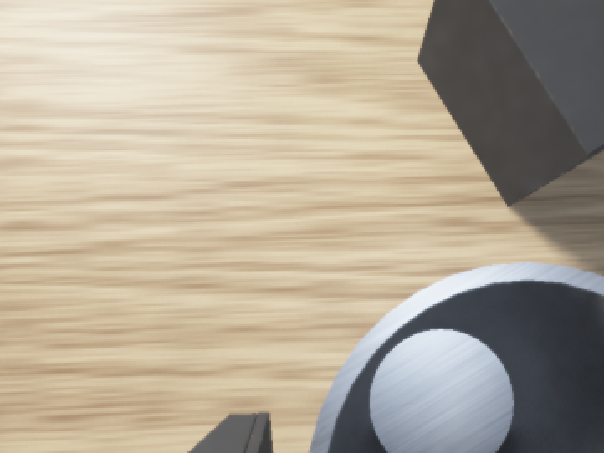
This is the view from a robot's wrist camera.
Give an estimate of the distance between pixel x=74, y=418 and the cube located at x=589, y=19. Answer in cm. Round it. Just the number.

19

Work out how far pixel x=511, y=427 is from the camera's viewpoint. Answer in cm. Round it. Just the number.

16

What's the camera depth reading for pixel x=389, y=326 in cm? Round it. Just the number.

9

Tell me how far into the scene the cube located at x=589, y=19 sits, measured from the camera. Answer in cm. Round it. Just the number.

12

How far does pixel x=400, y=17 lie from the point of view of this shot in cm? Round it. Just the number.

19

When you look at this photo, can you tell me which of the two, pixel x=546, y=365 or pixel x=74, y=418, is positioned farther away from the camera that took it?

pixel x=74, y=418

